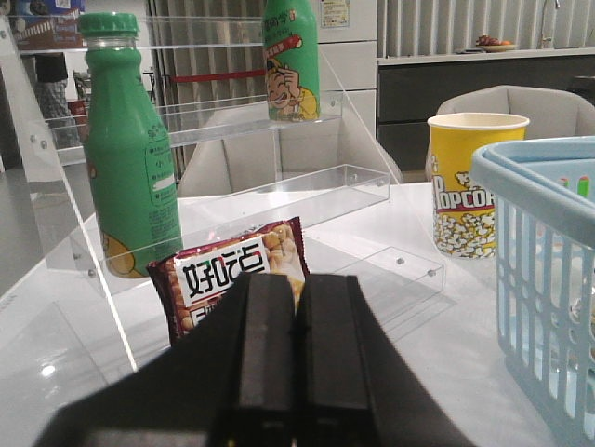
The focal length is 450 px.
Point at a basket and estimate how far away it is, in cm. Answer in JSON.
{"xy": [537, 179], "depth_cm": 29.2}
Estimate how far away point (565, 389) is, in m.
0.309
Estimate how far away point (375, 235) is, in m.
0.700
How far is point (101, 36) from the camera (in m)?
0.329
